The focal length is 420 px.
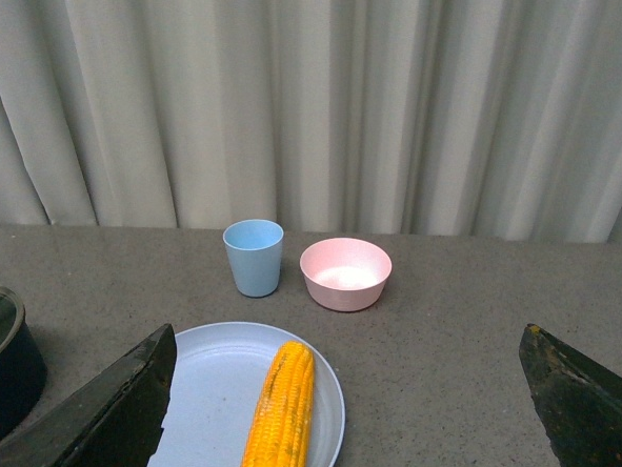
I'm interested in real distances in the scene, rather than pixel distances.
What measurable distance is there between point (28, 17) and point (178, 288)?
0.42 meters

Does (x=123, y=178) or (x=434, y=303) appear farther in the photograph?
(x=123, y=178)

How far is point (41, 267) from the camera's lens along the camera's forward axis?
0.62 metres

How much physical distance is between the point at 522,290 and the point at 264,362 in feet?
1.20

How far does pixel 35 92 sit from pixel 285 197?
0.40 m

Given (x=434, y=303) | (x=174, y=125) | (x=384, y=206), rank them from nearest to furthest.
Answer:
(x=434, y=303)
(x=174, y=125)
(x=384, y=206)

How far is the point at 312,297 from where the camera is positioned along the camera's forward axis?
1.821 feet

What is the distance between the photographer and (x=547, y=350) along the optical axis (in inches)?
3.52

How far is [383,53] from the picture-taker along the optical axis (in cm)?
59.9

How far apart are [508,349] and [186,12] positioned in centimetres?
58.3

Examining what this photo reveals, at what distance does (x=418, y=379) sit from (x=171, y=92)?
51.9 centimetres

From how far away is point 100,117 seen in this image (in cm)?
61.3

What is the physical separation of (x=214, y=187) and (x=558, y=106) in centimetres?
52.8

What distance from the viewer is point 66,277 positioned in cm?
59.8

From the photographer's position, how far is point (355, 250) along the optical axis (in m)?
0.61

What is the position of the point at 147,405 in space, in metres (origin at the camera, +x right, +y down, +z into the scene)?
(-0.033, 0.035, 0.083)

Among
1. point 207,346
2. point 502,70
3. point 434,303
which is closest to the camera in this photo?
point 207,346

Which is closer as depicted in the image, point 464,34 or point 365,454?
point 365,454

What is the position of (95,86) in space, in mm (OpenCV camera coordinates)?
(-307, -209, 591)

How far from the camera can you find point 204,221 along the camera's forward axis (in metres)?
0.73

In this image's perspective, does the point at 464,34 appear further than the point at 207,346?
Yes

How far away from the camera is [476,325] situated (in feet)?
1.67

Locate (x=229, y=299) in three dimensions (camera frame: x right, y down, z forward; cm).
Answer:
(-10.8, 8.7, 55.4)
